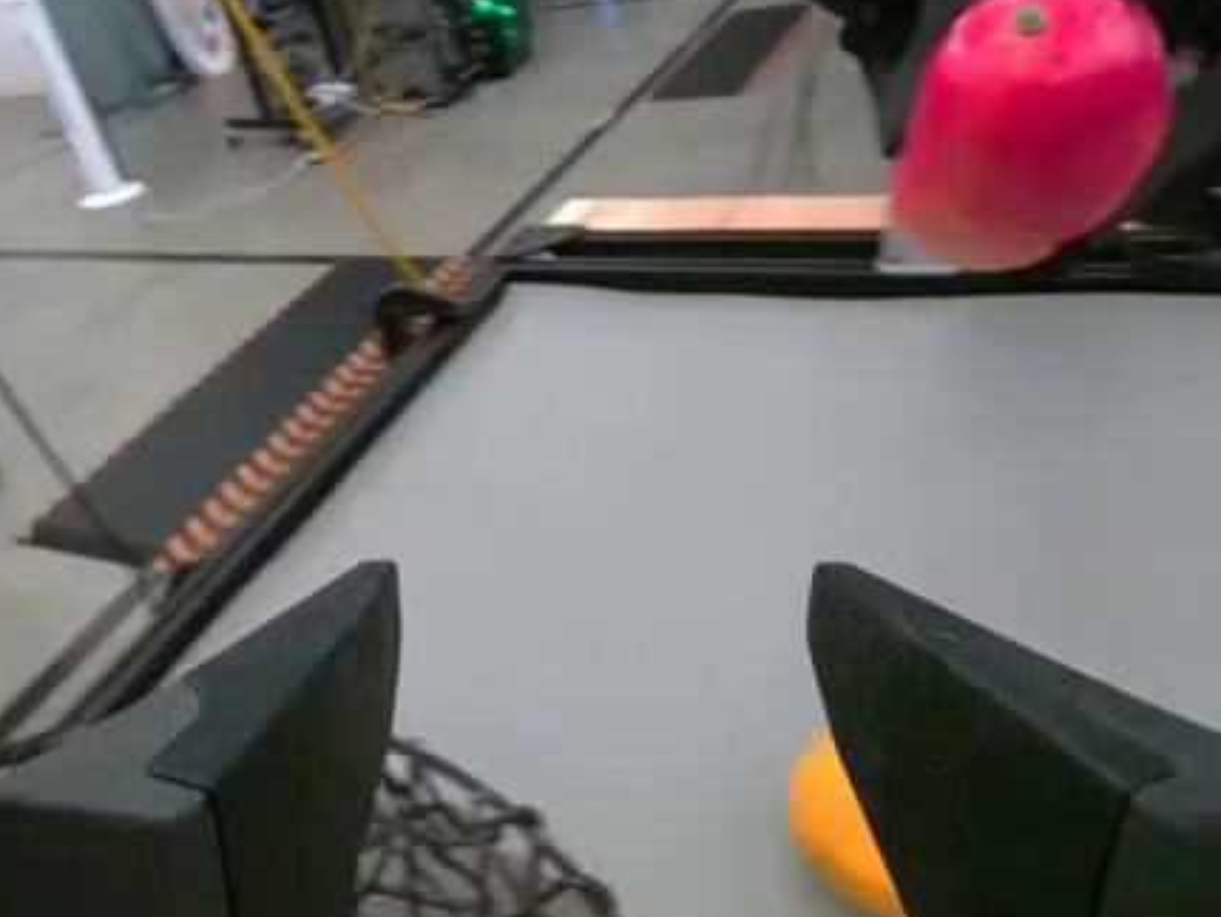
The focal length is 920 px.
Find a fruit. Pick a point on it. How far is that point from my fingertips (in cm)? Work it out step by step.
Where the fingertips would meet: at (609, 618), depth ≈ 11.0 cm
Fruit: at (1043, 97), depth ≈ 21.7 cm
Ahead = object depth − fingertip depth = 21.7 − 11.0 = 10.7 cm
Right of the fingertips ≈ 11.3 cm
Down from the fingertips ≈ -10.5 cm
Distance = √(ahead² + right² + down²) = √(10.7² + 11.3² + (-10.5)²) = 18.8 cm
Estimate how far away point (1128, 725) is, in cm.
6.7
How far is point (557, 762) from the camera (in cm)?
37.1
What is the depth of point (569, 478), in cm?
52.2
